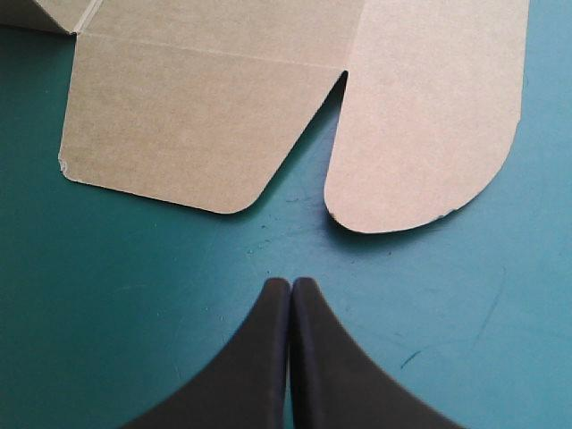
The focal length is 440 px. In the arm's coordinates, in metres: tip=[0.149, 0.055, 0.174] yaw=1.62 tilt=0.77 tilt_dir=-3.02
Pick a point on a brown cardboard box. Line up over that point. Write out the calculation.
Brown cardboard box: pixel (195, 94)
Where the gripper would land: (298, 341)
Offset right in the picture: about -0.063 m
Offset up in the picture: about 0.141 m
Picture right, in the arm's axes = (cos(yaw), sin(yaw)) = (cos(1.62), sin(1.62)) = (-0.049, 0.999)
Picture up, in the arm's axes = (-sin(yaw), cos(yaw)) = (-0.999, -0.049)
Move = offset right * picture right + offset up * picture up = -0.063 * (-0.049, 0.999) + 0.141 * (-0.999, -0.049) = (-0.138, -0.070) m
New position = tip + move = (0.149, 0.055) + (-0.138, -0.070) = (0.011, -0.015) m
Distance to move = sqrt((-0.138)^2 + (-0.070)^2) = 0.155 m
Lined up before moving (within 0.02 m)? 0.155 >= 0.02, so no
